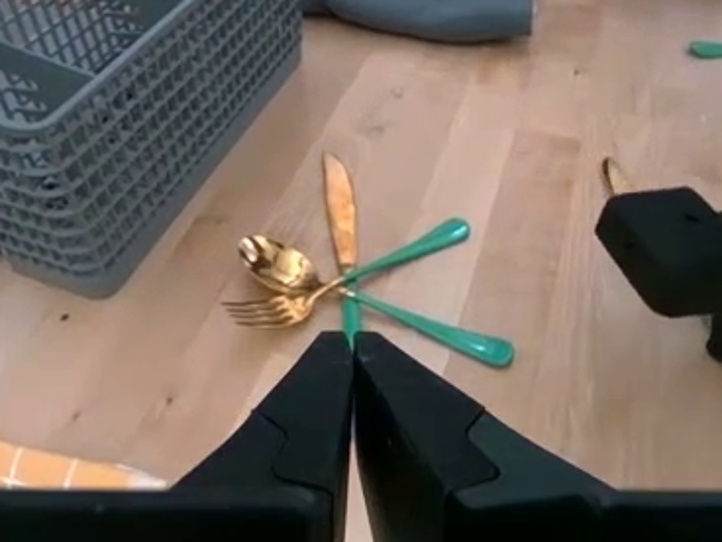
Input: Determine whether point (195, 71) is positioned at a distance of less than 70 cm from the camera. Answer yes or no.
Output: yes
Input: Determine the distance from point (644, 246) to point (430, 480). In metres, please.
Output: 0.26 m
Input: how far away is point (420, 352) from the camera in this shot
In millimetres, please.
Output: 364 mm
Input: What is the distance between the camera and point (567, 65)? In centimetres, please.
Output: 55 cm
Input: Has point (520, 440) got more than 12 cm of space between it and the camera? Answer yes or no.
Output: no
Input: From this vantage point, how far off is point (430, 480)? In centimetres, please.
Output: 7 cm
